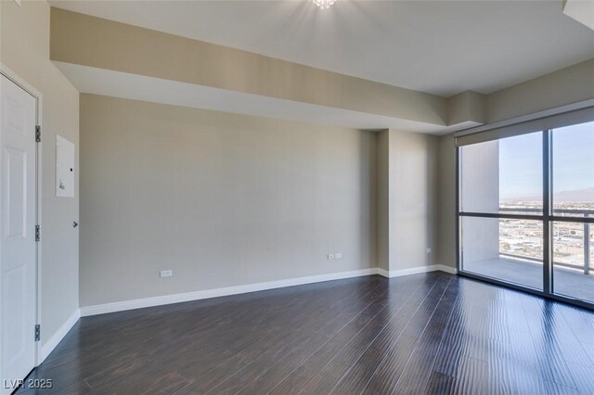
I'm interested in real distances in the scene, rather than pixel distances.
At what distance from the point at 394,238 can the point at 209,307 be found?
333 centimetres

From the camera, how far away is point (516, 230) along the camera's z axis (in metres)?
4.44

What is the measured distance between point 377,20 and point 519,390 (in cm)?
332

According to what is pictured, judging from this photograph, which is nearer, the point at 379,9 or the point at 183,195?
the point at 379,9

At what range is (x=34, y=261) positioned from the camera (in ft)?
7.42

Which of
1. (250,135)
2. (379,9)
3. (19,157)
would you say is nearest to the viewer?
(19,157)

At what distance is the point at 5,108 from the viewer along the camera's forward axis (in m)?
1.88

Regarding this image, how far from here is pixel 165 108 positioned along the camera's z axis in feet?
12.1

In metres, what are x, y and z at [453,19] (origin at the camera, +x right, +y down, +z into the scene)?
(1.50, -1.71, 2.64)

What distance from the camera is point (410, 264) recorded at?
5.20m

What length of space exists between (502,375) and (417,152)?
12.7 feet

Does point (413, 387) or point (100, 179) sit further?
point (100, 179)

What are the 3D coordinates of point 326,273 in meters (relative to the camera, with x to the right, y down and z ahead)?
(0.51, 1.32, 4.78)

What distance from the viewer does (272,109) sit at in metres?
3.89

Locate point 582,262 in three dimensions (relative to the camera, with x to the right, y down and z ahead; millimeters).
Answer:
(3846, 882, 3721)

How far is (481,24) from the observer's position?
2.73 m

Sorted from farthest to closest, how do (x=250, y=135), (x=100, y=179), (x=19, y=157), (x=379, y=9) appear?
(x=250, y=135)
(x=100, y=179)
(x=379, y=9)
(x=19, y=157)

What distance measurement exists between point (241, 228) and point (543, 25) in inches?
164

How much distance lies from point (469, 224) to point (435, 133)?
182cm

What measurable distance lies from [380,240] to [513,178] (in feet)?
7.66

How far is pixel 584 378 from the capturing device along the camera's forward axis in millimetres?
2182

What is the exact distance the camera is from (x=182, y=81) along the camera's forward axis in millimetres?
2959

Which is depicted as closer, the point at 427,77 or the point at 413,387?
the point at 413,387
